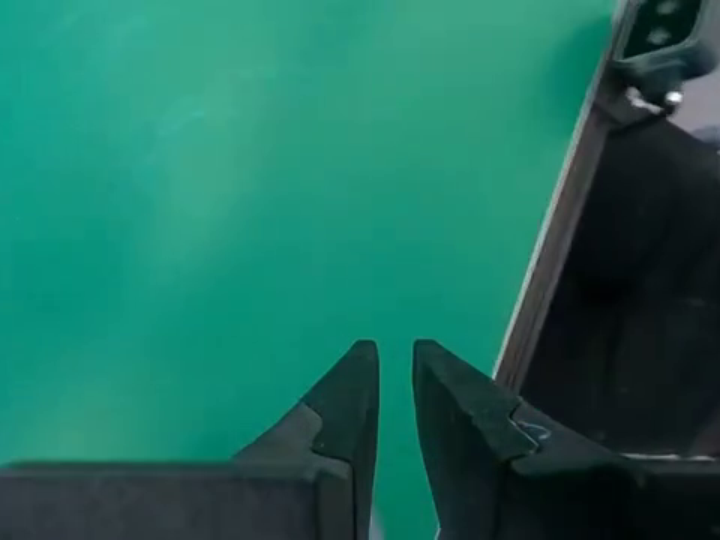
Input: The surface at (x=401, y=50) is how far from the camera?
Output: 0.229 m
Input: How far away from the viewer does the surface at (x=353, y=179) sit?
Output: 0.224 m
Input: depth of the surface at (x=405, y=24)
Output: 0.229 m
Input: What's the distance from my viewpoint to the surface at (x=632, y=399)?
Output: 0.628 m
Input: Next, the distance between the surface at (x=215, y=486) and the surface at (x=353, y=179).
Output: 0.199 m
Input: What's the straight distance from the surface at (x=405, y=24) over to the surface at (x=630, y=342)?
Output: 0.572 m
